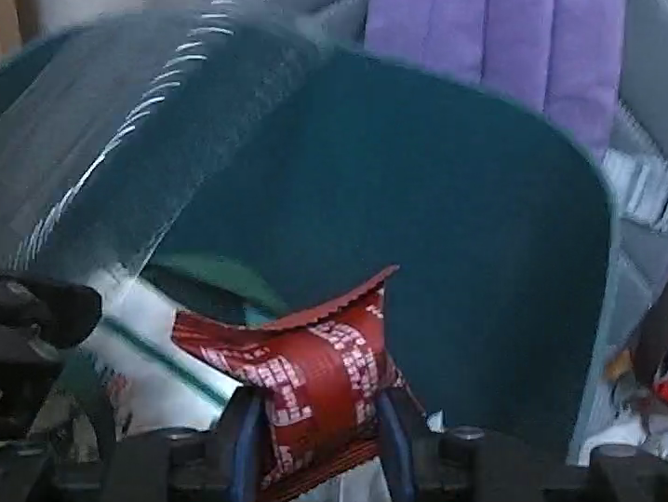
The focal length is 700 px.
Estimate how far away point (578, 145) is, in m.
0.219
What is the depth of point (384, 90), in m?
0.266
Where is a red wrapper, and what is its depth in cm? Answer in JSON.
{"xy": [323, 365], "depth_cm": 13.5}
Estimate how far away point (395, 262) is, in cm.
30.5
